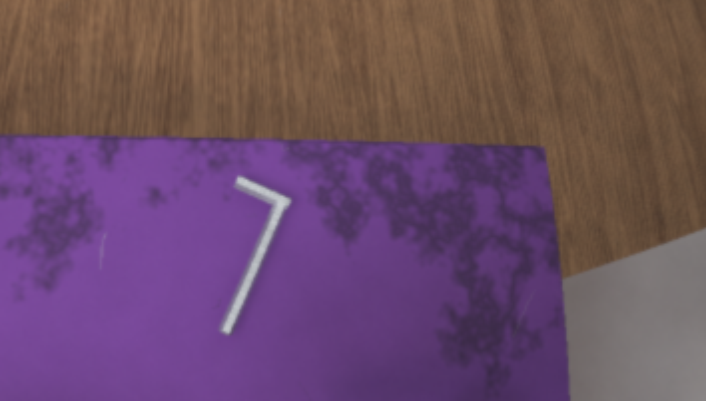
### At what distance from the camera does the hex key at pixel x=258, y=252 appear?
24.1 cm

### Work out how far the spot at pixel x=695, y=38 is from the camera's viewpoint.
140.1 cm

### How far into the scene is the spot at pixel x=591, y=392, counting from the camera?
73.4 cm

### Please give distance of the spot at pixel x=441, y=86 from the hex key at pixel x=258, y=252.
97.9 cm

